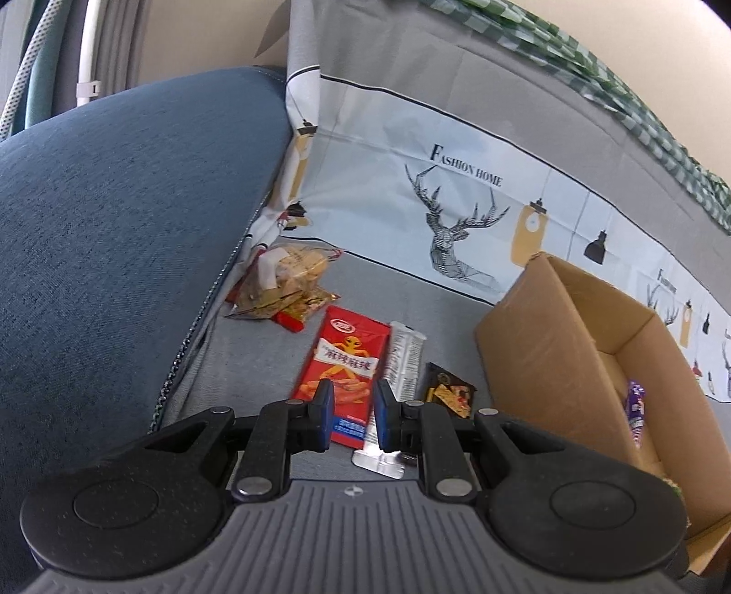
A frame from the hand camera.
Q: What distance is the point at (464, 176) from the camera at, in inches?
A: 19.7 inches
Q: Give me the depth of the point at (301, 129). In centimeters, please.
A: 37.1 centimeters
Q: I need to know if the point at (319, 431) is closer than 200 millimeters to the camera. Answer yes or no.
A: Yes
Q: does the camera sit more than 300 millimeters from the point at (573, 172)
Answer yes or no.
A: Yes
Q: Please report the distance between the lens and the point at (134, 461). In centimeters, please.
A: 6.0 centimeters
